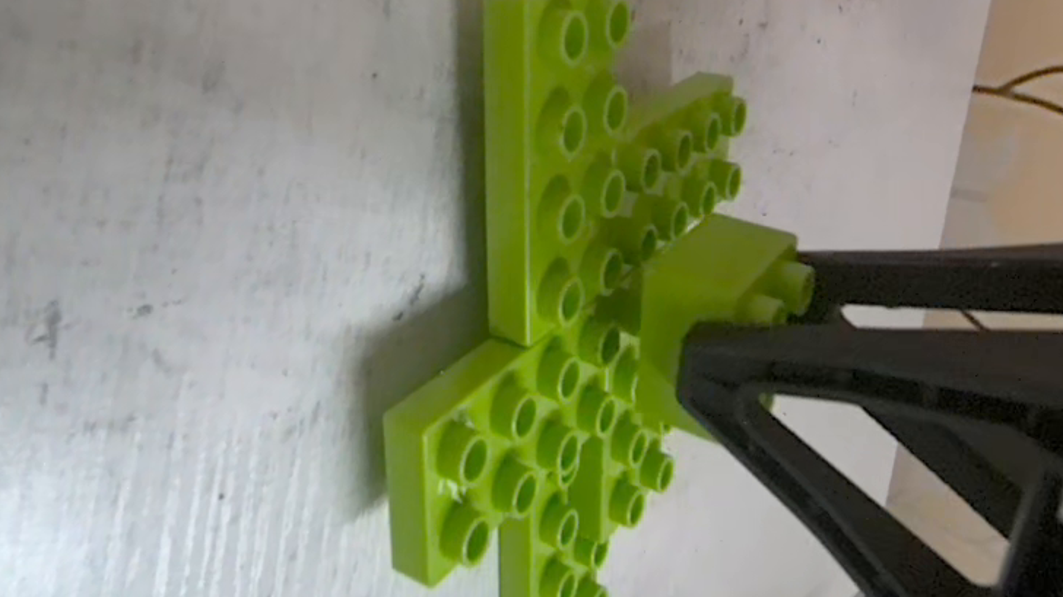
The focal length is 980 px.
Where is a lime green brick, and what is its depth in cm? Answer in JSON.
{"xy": [726, 272], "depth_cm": 19.6}
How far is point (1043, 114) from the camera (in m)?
0.676
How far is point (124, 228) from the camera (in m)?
0.131
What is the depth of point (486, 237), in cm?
20.2
